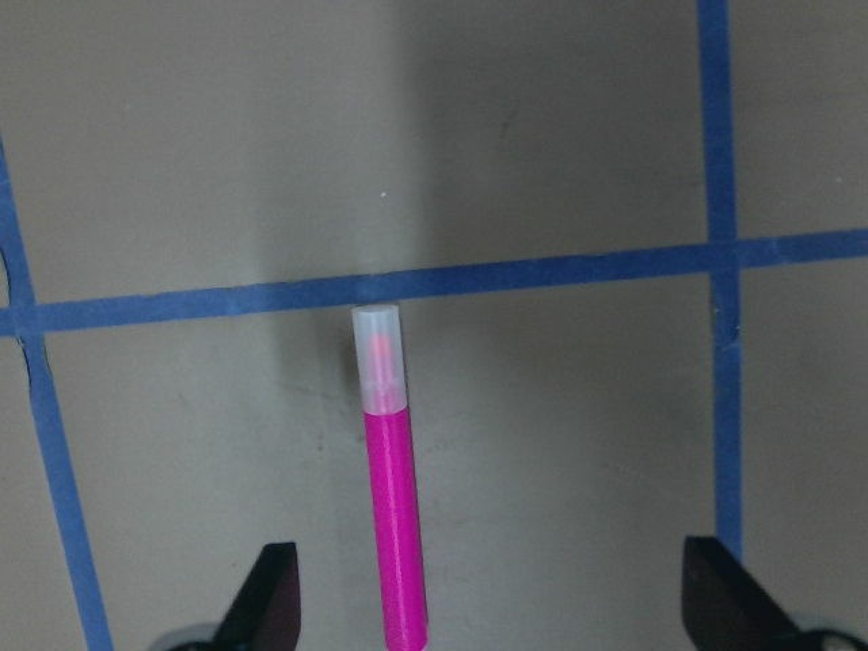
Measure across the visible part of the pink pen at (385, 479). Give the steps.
True span ≈ 1.6 cm
Edge pixels: (369, 481), (414, 476)
Apparent span = √((414 - 369)² + (481 - 476)²) = 45 px
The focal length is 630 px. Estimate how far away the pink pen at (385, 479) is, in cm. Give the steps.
Distance = focal length · true span / apparent span = 630 · 1.6 / 45 = 22.4 cm
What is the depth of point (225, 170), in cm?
20.9
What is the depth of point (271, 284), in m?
0.217
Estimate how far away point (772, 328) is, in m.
0.221
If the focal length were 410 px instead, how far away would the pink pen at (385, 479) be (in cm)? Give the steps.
Distance = focal length · true span / apparent span = 410 · 1.6 / 45 = 14.6 cm
